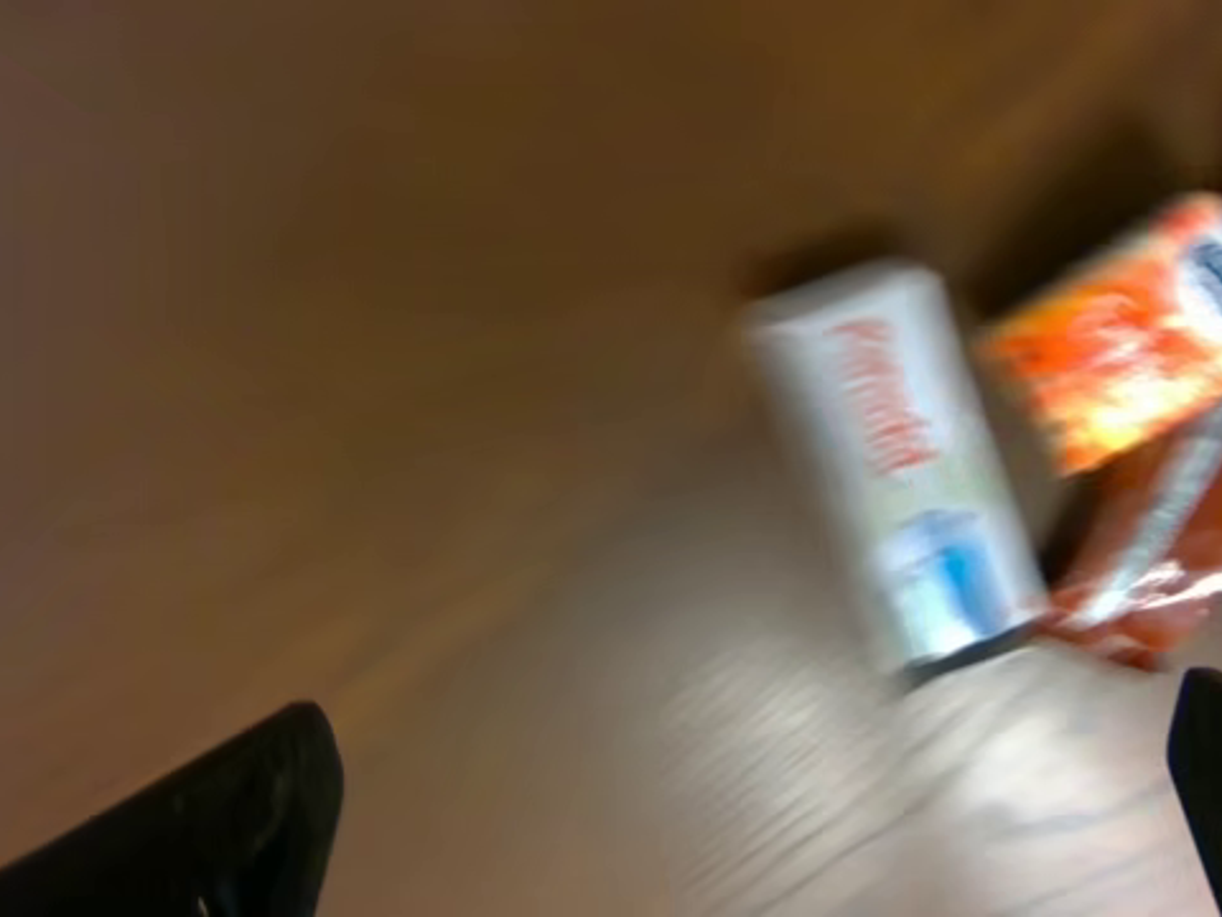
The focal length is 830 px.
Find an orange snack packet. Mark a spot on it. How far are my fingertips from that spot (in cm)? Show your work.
Where the fingertips would meet: pixel (731, 759), depth ≈ 9.5 cm
Orange snack packet: pixel (1162, 327), depth ≈ 21.5 cm
Ahead = object depth - fingertip depth = 21.5 - 9.5 = 12.0 cm
Right of the fingertips ≈ 11.2 cm
Down from the fingertips ≈ -6.8 cm
Distance = √(ahead² + right² + down²) = √(12.0² + 11.2² + (-6.8)²) = 17.8 cm
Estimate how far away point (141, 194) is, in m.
0.236
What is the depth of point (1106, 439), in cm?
22.4
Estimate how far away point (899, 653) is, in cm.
25.5
